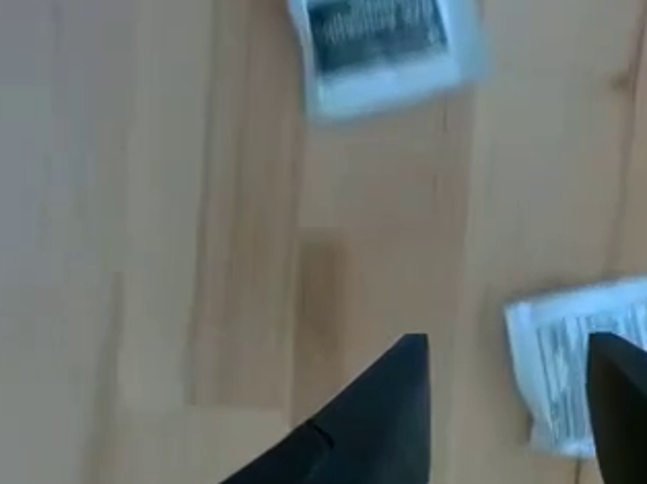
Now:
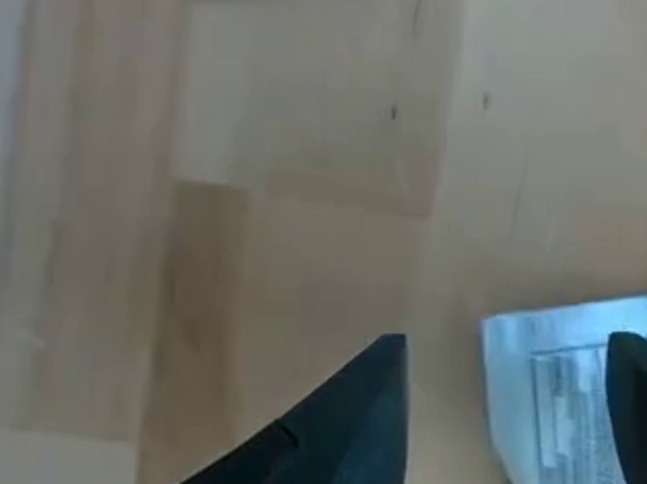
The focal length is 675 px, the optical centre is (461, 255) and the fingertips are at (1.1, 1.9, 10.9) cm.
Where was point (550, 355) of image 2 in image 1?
[549, 326]
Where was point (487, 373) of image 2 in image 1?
[510, 342]
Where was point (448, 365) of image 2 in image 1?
[484, 339]
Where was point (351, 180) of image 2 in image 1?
[412, 224]
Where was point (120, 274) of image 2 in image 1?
[270, 296]
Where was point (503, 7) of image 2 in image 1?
[497, 111]
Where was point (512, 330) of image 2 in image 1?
[524, 313]
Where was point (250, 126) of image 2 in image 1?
[346, 198]
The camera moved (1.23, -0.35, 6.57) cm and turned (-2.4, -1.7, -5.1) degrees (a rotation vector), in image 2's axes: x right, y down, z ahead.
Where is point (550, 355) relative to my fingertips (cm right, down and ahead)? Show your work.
Same point in image 1: (549, 326)
Lens distortion: small
Without the rotation = (549, 326) rotated by (2.4, 1.7, 5.1) degrees = (564, 306)
Disparity in y = 306 - 355 = -49 px
Pixels from centre = 306 - 255 = 51 px
Depth = (focal length · move down - pixels from centre · move ahead) / disparity = (675 · (-0.35) - 51 · 6.57) / (-49) = (-236.25 - 335.07) / (-49) = -571.32 / (-49) = 11.7 cm
Right of the camera = (x - centre x) · depth / focal length = (550 - 461) · 11.7 / 675 = 1.5 cm
Down from the camera = (y - centre y) · depth / focal length = (355 - 255) · 11.7 / 675 = 1.7 cm
Offset = (right, down, depth) - fingertips = (1.5, 1.7, 11.7) - (1.1, 1.9, 10.9) = (0.4, -0.2, 0.8) cm
Would closing now pinch that exact spot? maybe
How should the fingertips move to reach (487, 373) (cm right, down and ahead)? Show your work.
Same point in image 1: (510, 342)
Lens distortion: small
Without the rotation = (510, 342) rotated by (2.4, 1.7, 5.1) degrees = (523, 318)
Disparity in y = 318 - 373 = -55 px
Pixels from centre = 318 - 255 = 63 px
Depth = (focal length · move down - pixels from centre · move ahead) / disparity = (675 · (-0.35) - 63 · 6.57) / (-55) = (-236.25 - 413.91) / (-55) = -650.16 / (-55) = 11.8 cm
Right of the camera = (x - centre x) · depth / focal length = (487 - 461) · 11.8 / 675 = 0.5 cm
Down from the camera = (y - centre y) · depth / focal length = (373 - 255) · 11.8 / 675 = 2.1 cm
Offset = (right, down, depth) - fingertips = (0.5, 2.1, 11.8) - (1.1, 1.9, 10.9) = (-0.6, 0.2, 0.9) cm
Would closing now pinch that exact spot? maybe
